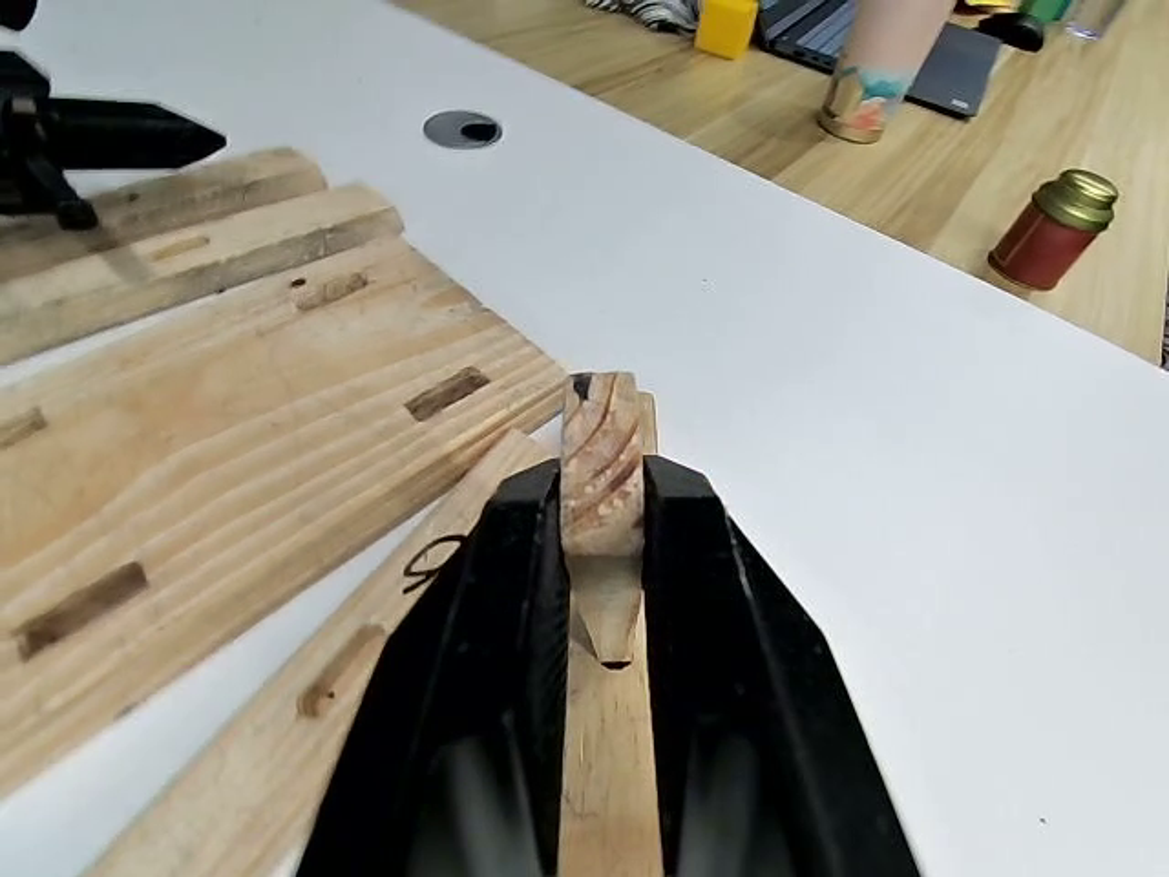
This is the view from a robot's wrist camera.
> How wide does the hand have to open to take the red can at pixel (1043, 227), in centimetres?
5.1 cm
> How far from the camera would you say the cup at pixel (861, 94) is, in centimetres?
48.4 cm
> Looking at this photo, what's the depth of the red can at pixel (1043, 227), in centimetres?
39.0 cm
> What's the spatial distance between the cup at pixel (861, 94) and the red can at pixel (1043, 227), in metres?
0.200 m
